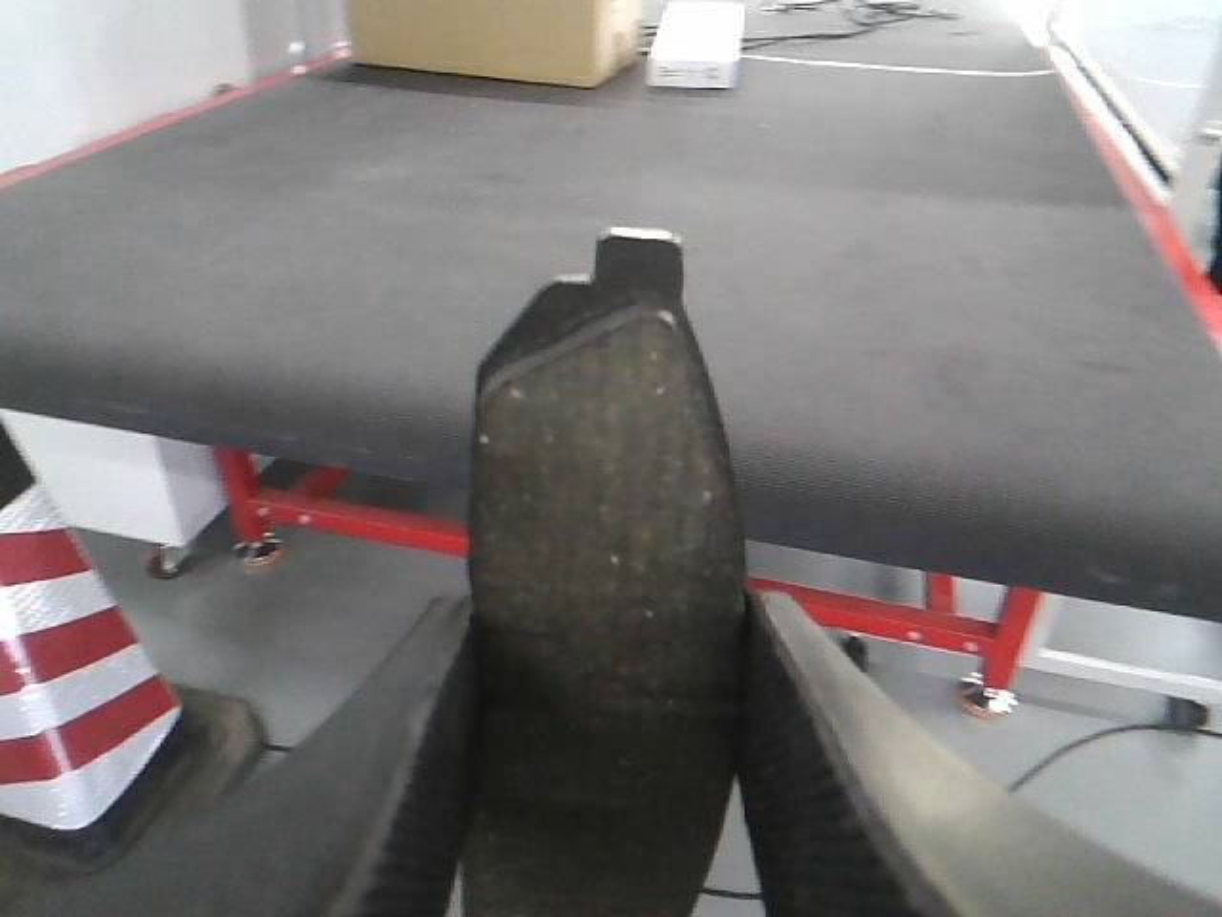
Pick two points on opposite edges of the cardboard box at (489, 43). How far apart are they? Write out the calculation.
Physical size ≈ 48.2 cm
Opposite edges: (354, 43), (636, 43)
Apparent size = 636 - 354 = 282 px
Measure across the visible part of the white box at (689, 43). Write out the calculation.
Physical size ≈ 14.6 cm
Opposite edges: (653, 43), (739, 43)
Apparent size = 739 - 653 = 86 px
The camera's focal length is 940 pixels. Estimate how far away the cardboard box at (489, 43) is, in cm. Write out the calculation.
Distance = focal length × physical size / apparent size = 940 × 48.2 / 282 = 160.7 cm
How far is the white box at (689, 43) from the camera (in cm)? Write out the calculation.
Distance = focal length × physical size / apparent size = 940 × 14.6 / 86 = 159.6 cm
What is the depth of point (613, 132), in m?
1.31
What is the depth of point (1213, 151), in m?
1.03
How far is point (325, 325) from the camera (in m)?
0.80
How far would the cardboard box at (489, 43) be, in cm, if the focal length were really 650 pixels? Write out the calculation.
Distance = focal length × physical size / apparent size = 650 × 48.2 / 282 = 111.1 cm
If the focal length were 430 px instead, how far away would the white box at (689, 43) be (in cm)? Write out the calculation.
Distance = focal length × physical size / apparent size = 430 × 14.6 / 86 = 73.0 cm
